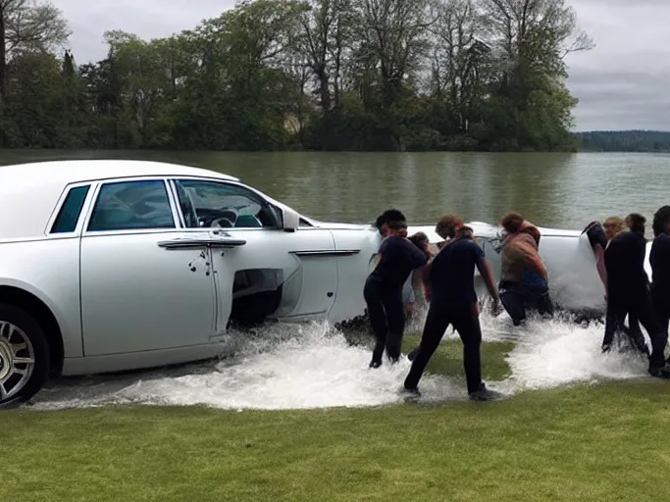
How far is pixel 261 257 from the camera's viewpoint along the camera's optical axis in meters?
6.72

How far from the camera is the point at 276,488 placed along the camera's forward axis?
4039 millimetres

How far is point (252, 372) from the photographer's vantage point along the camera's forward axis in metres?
6.52

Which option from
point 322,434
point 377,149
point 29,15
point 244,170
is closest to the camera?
point 322,434

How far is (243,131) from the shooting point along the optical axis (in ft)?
252

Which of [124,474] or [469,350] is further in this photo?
[469,350]

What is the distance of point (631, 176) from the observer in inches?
1818

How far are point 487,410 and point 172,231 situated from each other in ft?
8.98

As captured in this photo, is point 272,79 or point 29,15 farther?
point 272,79

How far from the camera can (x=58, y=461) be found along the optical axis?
441 centimetres

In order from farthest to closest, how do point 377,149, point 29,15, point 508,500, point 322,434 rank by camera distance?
point 377,149
point 29,15
point 322,434
point 508,500

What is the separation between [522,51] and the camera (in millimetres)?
76209

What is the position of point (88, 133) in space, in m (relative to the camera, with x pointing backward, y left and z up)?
(-68.97, 21.29, 10.14)

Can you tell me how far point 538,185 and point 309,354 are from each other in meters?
32.9

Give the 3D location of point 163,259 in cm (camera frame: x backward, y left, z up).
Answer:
(-603, 130, -6)

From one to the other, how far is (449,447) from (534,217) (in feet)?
70.8

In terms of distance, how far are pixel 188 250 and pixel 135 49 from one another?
78.7m

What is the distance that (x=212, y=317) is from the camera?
6.30 meters

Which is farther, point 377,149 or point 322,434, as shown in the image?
point 377,149

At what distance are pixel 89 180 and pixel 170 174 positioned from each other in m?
0.71

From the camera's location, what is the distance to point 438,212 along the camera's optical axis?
2660 cm

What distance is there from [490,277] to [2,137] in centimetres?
6311

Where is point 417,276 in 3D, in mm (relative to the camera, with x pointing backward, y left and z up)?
(-7986, -830, -262)
